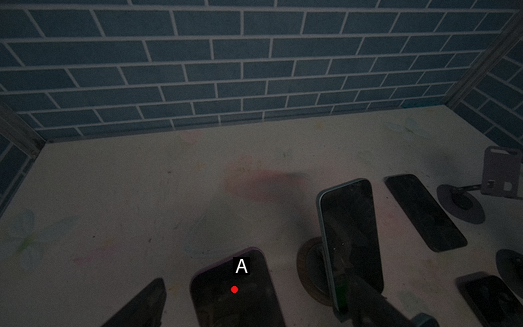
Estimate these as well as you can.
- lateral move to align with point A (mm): 16 to the left
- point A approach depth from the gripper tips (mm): 45
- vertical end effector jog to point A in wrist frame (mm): 69 down
